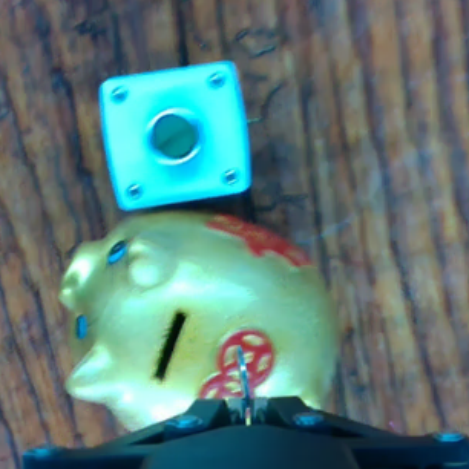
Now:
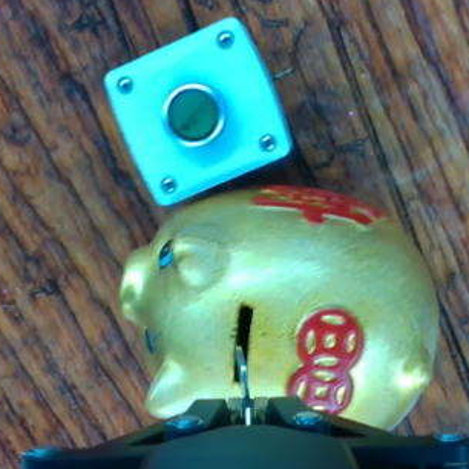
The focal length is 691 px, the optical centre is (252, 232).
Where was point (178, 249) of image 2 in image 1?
[134, 248]
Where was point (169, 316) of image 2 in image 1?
[108, 307]
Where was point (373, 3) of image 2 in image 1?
[340, 84]
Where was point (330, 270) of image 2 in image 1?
[260, 297]
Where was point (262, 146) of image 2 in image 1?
[225, 179]
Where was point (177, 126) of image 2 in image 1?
[157, 142]
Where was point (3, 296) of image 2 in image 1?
out of view
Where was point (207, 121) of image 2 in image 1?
[184, 145]
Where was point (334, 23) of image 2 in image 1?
[305, 91]
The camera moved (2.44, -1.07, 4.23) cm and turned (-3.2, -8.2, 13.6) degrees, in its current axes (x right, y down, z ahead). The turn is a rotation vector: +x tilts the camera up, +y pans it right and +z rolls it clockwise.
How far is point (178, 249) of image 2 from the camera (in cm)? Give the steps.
Same point in image 1: (134, 248)
Lens distortion: small
Corrected for the turn = (134, 248) rotated by (3.2, 8.2, -13.6) degrees = (236, 225)
Disparity in x = 236 − 178 = 58 px
Pixels from centre = 236 − 252 = -16 px
Depth = (focal length × move right − pixels from centre × move ahead) ÷ disparity = (691 × 2.44 − (-16) × 4.23) ÷ 58 = (1686.04 − (-67.68)) ÷ 58 = 1753.72 ÷ 58 = 30.2 cm
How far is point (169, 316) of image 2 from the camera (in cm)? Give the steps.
Same point in image 1: (108, 307)
Lens distortion: small
Corrected for the turn = (108, 307) rotated by (3.2, 8.2, -13.6) degrees = (225, 287)
Disparity in x = 225 − 169 = 56 px
Pixels from centre = 225 − 252 = -27 px
Depth = (focal length × move right − pixels from centre × move ahead) ÷ disparity = (691 × 2.44 − (-27) × 4.23) ÷ 56 = (1686.04 − (-114.21)) ÷ 56 = 1800.25 ÷ 56 = 32.1 cm
